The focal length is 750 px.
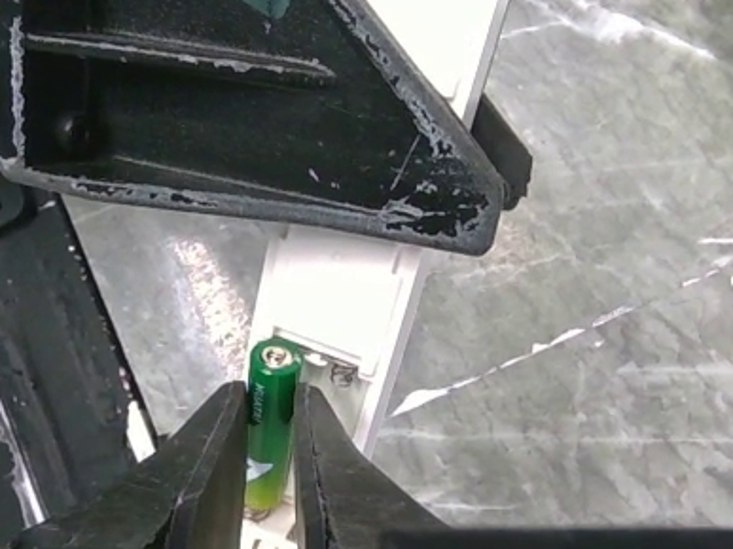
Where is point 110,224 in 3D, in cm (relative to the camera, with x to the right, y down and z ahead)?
(-12.2, -2.4, 34.7)

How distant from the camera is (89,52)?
0.12 metres

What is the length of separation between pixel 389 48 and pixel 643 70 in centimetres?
25.3

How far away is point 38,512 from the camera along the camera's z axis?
327 mm

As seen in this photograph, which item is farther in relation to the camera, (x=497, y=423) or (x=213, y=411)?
(x=497, y=423)

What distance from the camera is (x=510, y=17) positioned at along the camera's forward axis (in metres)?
0.34

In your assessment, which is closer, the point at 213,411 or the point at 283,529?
the point at 213,411

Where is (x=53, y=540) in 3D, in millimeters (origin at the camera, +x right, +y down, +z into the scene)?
(-31, 26, 70)

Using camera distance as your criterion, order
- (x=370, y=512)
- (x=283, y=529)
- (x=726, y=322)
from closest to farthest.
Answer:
(x=370, y=512), (x=283, y=529), (x=726, y=322)

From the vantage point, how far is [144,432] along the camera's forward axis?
1.089 feet

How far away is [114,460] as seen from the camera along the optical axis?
0.33 m

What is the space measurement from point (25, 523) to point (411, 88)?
30.2 centimetres

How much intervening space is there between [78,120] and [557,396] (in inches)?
9.74

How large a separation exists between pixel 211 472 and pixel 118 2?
7.9cm

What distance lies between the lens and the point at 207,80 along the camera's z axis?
4.86 inches

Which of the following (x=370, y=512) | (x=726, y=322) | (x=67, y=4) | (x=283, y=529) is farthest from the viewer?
(x=726, y=322)

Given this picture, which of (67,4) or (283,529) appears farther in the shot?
(283,529)

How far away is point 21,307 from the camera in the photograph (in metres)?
0.34

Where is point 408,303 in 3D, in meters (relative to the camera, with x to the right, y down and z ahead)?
(0.007, 0.006, 0.139)

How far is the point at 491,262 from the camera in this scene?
330 mm

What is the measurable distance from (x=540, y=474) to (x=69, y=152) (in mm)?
251

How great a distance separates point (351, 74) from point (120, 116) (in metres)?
0.04

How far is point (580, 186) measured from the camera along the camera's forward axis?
331 millimetres
